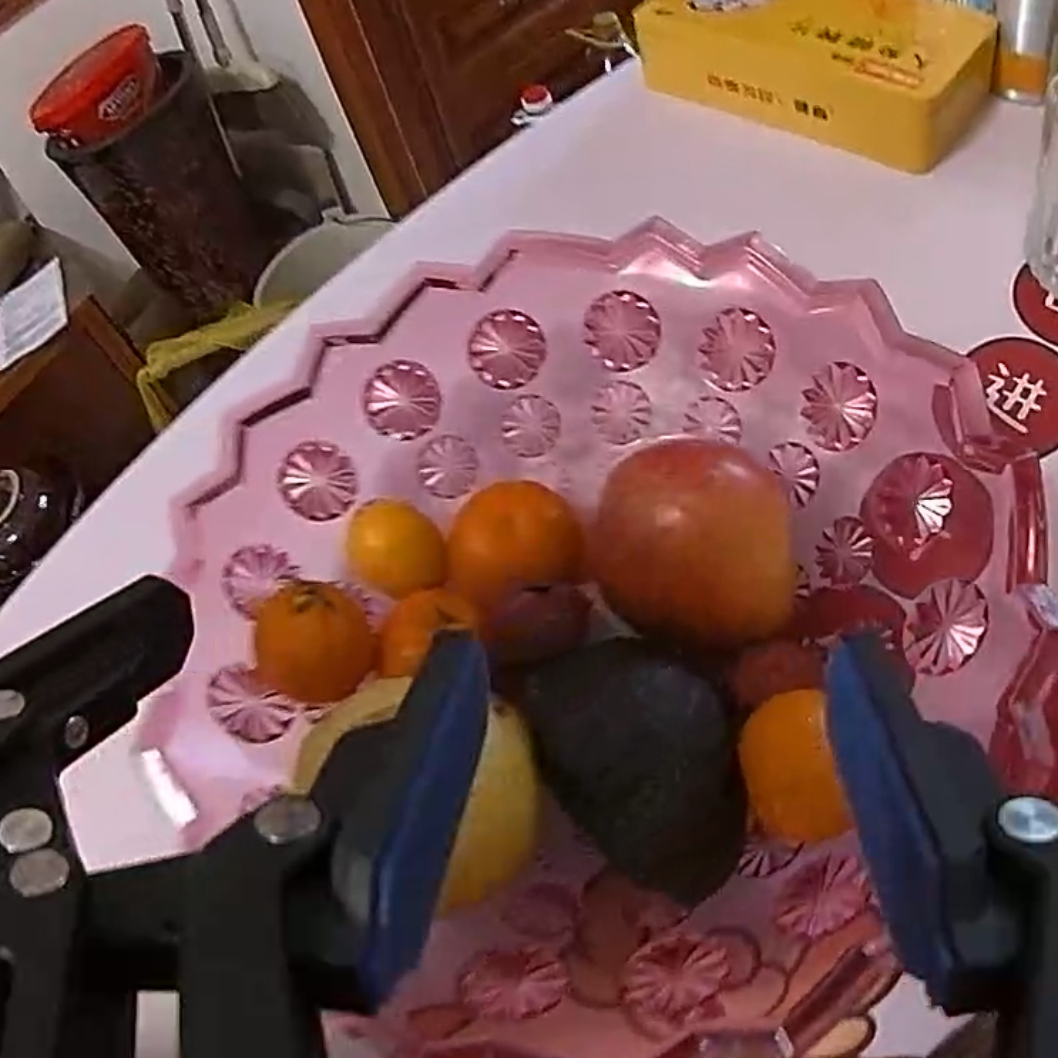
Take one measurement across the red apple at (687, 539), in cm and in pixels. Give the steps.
True span ≈ 6.2 cm
Opposite edges: (597, 506), (796, 581)
Span in pixels = √((796 − 597)² + (581 − 506)²) = 213 px
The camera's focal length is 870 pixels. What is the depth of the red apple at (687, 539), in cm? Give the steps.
Distance = focal length × true span / span in pixels = 870 × 6.2 / 213 = 25.3 cm
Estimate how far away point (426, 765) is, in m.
0.09
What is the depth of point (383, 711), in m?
0.21
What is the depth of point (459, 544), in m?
0.28
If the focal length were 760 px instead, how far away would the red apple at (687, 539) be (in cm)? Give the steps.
Distance = focal length × true span / span in pixels = 760 × 6.2 / 213 = 22.1 cm
